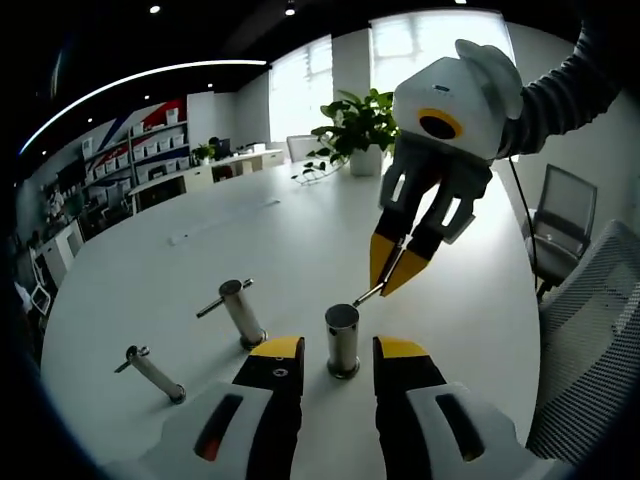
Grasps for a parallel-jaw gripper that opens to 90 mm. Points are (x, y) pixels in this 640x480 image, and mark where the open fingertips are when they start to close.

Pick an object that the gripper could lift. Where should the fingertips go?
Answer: [[302, 346], [378, 333]]

